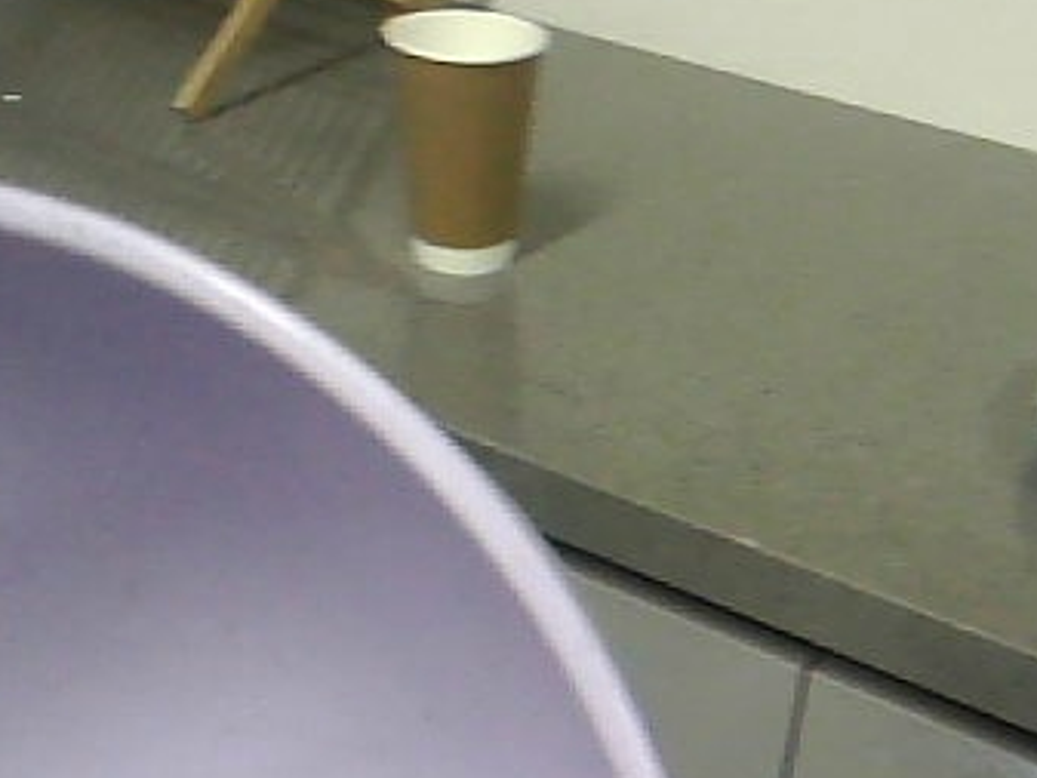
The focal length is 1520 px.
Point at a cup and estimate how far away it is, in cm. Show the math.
Position in the image: (469, 63)
Opposite edges: (466, 10), (466, 275)
Apparent size = 275 − 10 = 265 px
Physical size ≈ 15.5 cm
Distance = focal length × physical size / apparent size = 1520 × 15.5 / 265 = 88.9 cm
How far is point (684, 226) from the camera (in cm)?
100.4
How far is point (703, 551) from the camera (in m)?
0.733
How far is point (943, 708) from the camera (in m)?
0.713
